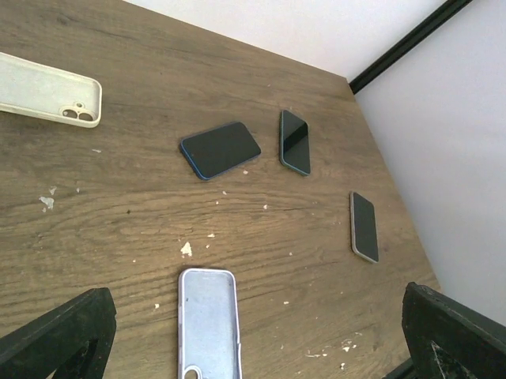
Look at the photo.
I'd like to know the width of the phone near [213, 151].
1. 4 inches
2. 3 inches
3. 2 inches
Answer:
2
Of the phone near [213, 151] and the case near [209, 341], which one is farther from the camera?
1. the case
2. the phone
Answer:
2
